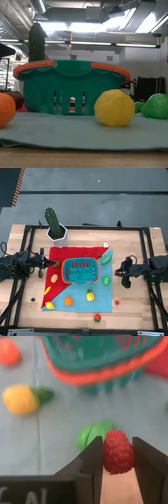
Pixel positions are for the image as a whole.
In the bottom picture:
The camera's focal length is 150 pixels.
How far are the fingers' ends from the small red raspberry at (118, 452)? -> 1.7 centimetres
